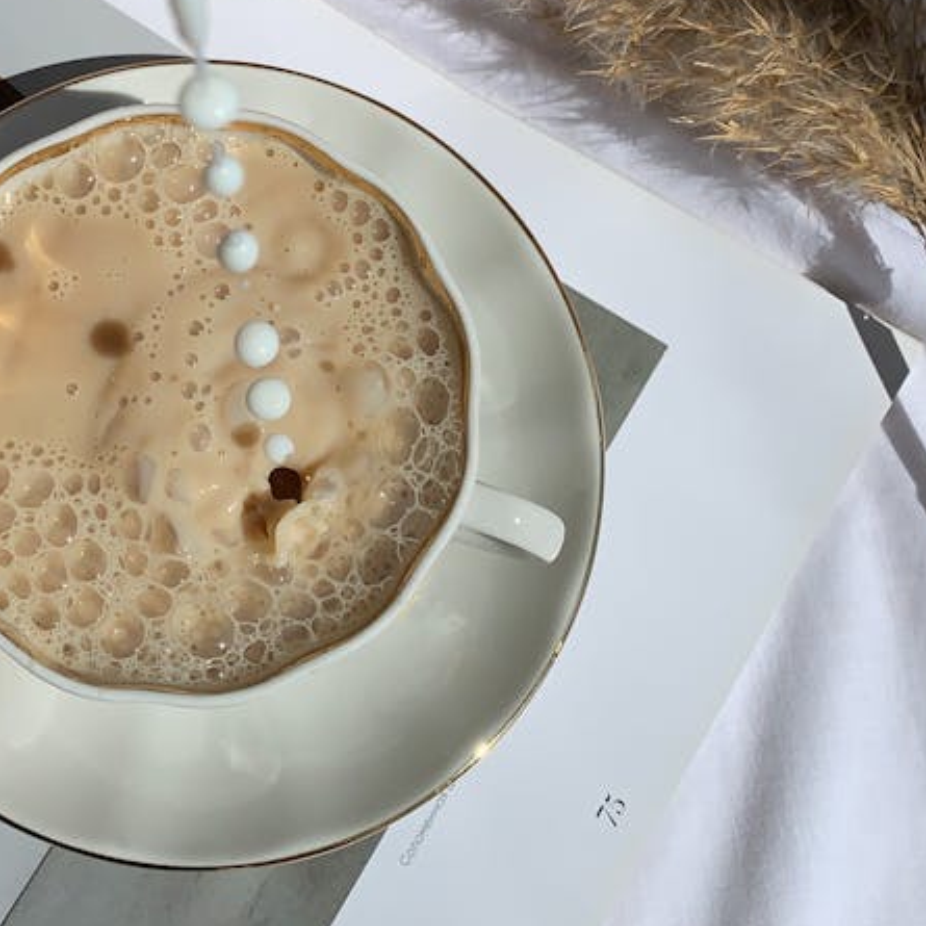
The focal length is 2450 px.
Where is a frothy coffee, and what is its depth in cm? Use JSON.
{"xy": [159, 413], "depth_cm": 42.4}
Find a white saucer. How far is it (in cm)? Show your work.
Location: (356, 693)
Opposite edges: (182, 862), (438, 144)
Apparent span = √((438 - 182)² + (862 - 144)²) = 762 px
Real span ≈ 13.7 cm
Depth = focal length × real span / apparent span = 2450 × 13.7 / 762 = 44.0 cm
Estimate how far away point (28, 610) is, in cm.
41.8
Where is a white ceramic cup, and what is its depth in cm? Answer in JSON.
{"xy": [456, 523], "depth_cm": 41.1}
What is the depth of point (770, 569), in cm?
48.2
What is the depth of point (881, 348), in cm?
48.9
